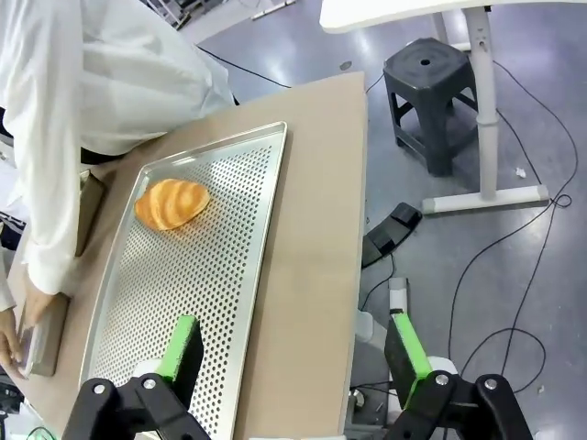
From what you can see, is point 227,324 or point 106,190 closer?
point 227,324

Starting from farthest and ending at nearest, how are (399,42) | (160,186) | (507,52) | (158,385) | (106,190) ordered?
(399,42) → (507,52) → (106,190) → (160,186) → (158,385)

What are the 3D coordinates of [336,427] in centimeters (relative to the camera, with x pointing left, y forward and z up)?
(-3.5, 24.0, -16.7)

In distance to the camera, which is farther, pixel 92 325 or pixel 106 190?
pixel 106 190

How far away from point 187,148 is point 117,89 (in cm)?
16.5

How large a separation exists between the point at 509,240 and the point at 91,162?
1.330m

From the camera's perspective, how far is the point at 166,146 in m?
0.571

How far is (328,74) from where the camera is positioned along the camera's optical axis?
1908mm

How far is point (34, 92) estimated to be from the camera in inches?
13.19

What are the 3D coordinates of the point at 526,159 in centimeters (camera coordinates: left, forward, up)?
(-93.5, 109.1, 26.9)

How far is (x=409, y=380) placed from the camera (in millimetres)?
102

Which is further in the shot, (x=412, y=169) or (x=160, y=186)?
(x=412, y=169)

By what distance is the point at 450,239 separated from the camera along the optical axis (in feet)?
3.727

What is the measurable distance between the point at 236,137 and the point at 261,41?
2532mm

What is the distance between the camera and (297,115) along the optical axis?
0.436 metres

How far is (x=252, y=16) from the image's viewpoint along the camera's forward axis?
9.258 ft

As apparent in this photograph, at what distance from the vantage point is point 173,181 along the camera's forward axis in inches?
16.84

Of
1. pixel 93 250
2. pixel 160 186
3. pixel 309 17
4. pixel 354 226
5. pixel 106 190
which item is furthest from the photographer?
pixel 309 17

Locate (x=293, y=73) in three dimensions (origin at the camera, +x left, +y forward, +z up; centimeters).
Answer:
(0.7, 208.2, 103.2)

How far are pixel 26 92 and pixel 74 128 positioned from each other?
102 millimetres

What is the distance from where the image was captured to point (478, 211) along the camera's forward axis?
1.120 meters

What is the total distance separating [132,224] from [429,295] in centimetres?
97.7

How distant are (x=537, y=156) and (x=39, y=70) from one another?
60.51 inches
